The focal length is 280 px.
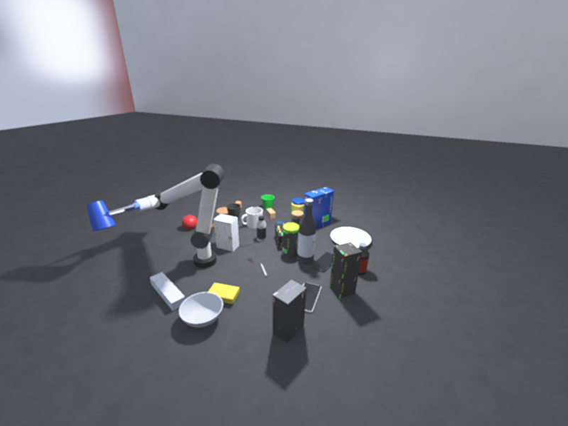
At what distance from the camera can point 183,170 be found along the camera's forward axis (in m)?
2.440

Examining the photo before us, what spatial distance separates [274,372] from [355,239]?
2.731ft

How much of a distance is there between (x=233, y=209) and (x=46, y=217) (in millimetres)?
1088

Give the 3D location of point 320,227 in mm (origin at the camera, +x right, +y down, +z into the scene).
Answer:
(206, 80, 1588)

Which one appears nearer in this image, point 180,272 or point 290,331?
point 290,331

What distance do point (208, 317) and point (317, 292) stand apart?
414 mm

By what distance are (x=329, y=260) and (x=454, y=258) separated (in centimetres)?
60.3

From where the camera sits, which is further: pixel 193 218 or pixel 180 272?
pixel 193 218

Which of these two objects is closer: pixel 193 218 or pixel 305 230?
pixel 305 230

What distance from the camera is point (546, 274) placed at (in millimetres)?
1249

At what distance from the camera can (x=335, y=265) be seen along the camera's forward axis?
1.072m

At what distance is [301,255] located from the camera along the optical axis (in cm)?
126.6

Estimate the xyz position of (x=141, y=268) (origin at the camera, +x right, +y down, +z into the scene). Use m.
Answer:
(-0.618, 0.242, 1.235)

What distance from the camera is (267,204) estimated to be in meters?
1.744

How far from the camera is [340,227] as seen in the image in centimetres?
154.1

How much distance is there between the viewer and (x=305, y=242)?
122.9cm

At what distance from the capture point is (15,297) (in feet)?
3.508
